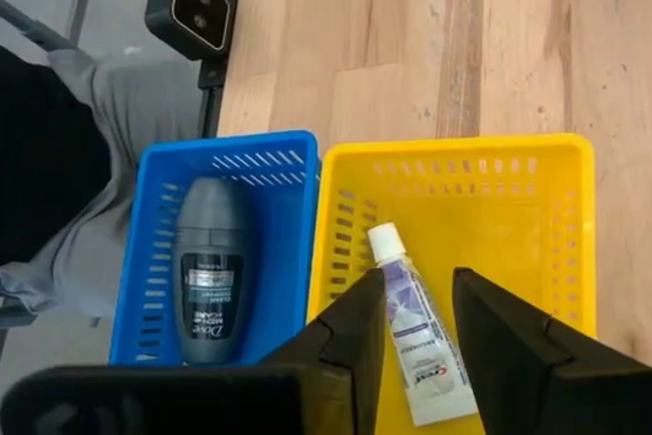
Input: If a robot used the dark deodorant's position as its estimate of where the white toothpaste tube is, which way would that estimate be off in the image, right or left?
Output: Left
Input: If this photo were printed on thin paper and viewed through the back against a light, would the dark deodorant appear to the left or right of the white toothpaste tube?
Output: Right
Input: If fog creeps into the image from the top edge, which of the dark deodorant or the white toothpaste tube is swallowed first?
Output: The dark deodorant
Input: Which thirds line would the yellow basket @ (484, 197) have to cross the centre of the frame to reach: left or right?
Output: Left
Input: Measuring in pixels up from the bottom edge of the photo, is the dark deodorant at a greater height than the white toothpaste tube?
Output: Yes
